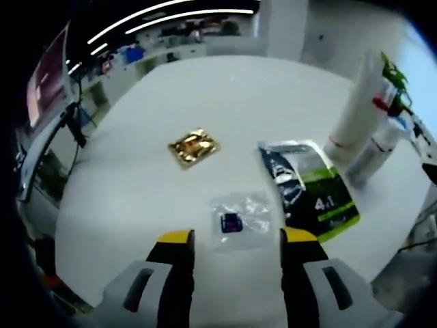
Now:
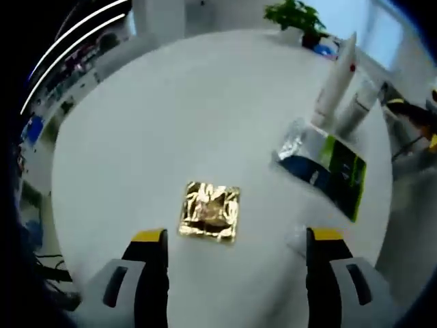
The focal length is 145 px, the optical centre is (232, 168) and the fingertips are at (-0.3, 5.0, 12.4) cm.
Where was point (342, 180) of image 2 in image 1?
[312, 205]
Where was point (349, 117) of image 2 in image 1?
[362, 158]
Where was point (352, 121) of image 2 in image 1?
[363, 162]
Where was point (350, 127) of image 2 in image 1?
[359, 168]
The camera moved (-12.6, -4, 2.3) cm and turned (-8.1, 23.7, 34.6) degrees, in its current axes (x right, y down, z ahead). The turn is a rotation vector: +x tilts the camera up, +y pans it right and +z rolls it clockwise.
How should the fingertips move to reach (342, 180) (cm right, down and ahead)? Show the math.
Same point in image 1: (312, 205)
Lens distortion: too large to triangulate
Depth by eye ≈ 16.4 cm
Right of the camera ≈ 15.8 cm
Down from the camera ≈ 1.8 cm
Offset = (right, down, depth) - fingertips = (15.8, 1.8, 16.4) - (-0.3, 5.0, 12.4) = (16.1, -3.2, 4.0) cm
Is that point where the fingertips would close? no
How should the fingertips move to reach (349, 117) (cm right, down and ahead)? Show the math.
Same point in image 1: (362, 158)
Lens distortion: too large to triangulate
Depth by eye ≈ 16.9 cm
Right of the camera ≈ 19.3 cm
Down from the camera ≈ -8.2 cm
Offset = (right, down, depth) - fingertips = (19.3, -8.2, 16.9) - (-0.3, 5.0, 12.4) = (19.6, -13.2, 4.5) cm
Is that point where the fingertips would close? no
